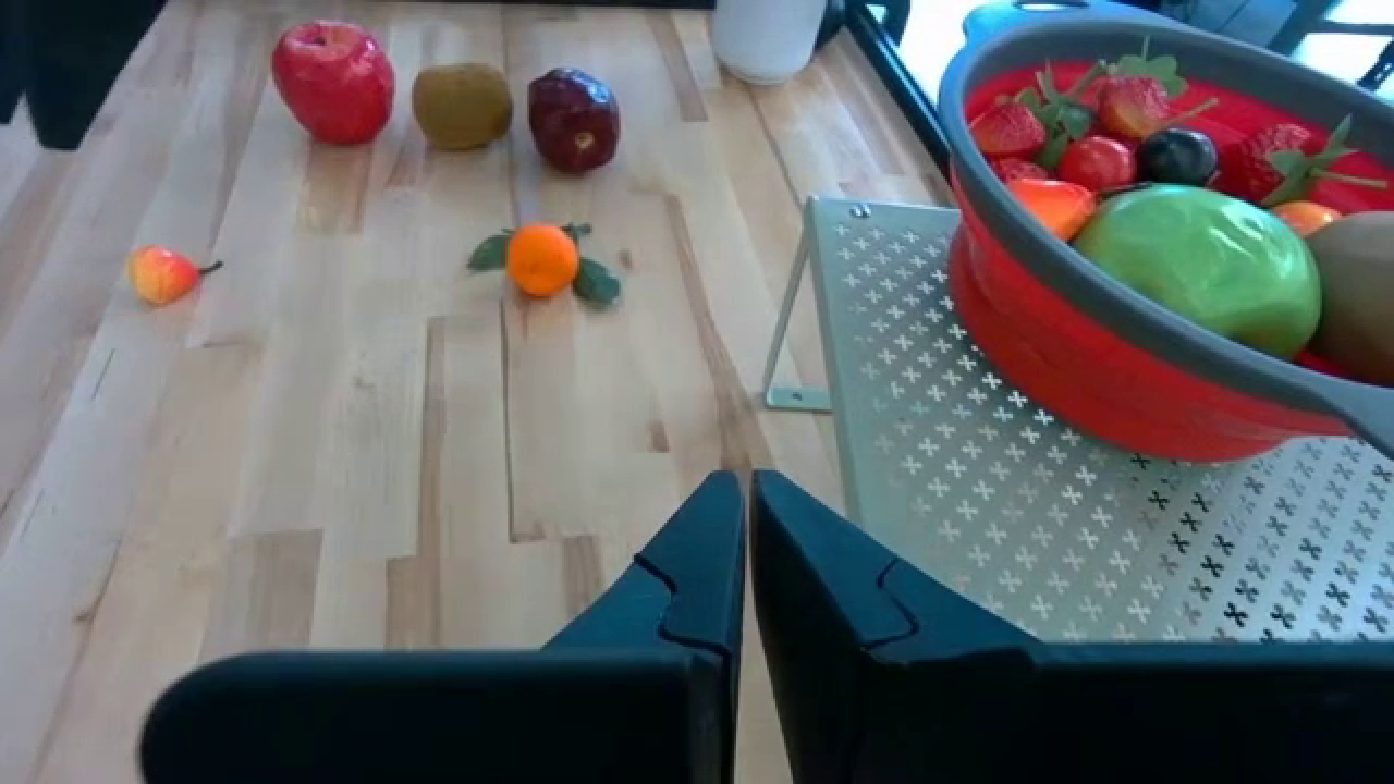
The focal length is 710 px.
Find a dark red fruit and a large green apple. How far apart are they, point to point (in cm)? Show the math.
Dark red fruit: pixel (573, 109), depth ≈ 48.5 cm
Large green apple: pixel (1203, 251), depth ≈ 20.6 cm
Difference in the image plane ≈ 27.6 cm
Depth difference = 48.5 - 20.6 = 27.9 cm
Total distance = sqrt(difference in the image plane^2 + depth difference^2) = sqrt(27.6^2 + 27.9^2) = 39.2 cm
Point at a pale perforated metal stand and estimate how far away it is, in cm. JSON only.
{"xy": [1105, 543], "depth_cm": 22.5}
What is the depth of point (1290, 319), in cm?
20.7
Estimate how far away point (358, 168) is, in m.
0.502
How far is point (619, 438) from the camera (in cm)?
39.0
